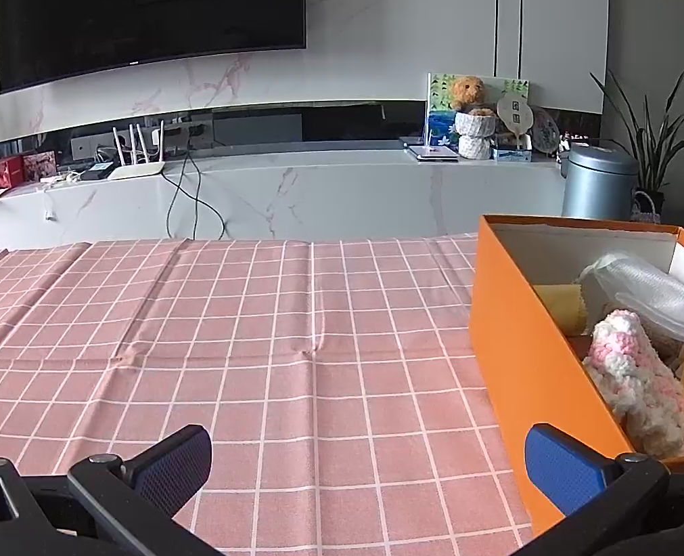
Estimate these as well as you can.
Please tell me whether the pink checked tablecloth near (163, 345) or the white TV bench near (298, 196) is farther from the camera. Format: JSON Answer: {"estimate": "white TV bench"}
Compute the norm of the vector from the pink checked tablecloth near (163, 345) to the white TV bench near (298, 196). In metres, please. Format: JSON Answer: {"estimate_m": 1.20}
Quick one: the spot at (434, 92) nearer the lens than the spot at (665, 246)? Format: JSON Answer: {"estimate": false}
Looking at this photo, what's the depth of the spot at (287, 127), in metres? Format: JSON Answer: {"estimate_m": 1.76}
